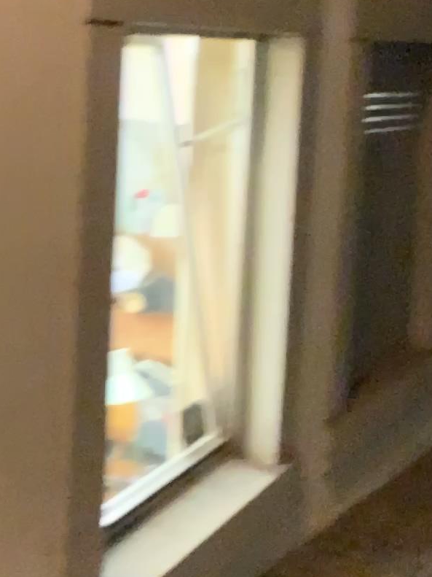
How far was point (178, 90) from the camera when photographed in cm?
320

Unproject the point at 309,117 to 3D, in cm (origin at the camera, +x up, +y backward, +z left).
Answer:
(44, -302, -24)

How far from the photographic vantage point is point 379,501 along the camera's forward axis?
3.84 metres

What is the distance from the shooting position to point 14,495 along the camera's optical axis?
78.4 inches

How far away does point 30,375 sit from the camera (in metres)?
1.99

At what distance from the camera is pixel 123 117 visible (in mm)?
2131

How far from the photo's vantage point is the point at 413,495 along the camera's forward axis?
3.93 meters

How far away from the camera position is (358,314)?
3607mm

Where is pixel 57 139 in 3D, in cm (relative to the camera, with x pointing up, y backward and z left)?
(25, -196, 27)

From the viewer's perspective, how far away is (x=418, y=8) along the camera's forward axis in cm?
355

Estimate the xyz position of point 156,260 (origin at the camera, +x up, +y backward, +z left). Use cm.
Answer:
(6, -250, 13)

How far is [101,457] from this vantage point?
7.27ft
